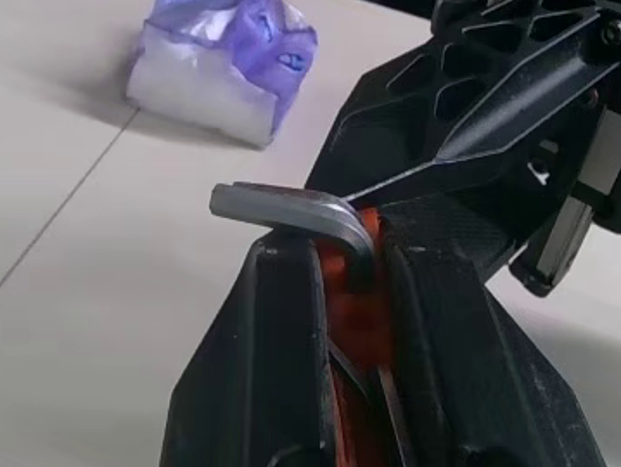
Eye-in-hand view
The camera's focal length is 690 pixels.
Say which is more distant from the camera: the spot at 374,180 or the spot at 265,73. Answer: spot at 265,73
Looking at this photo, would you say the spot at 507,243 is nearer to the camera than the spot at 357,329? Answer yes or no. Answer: No
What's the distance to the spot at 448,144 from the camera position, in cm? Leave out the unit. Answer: 9.3
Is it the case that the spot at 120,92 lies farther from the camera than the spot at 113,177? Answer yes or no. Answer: Yes
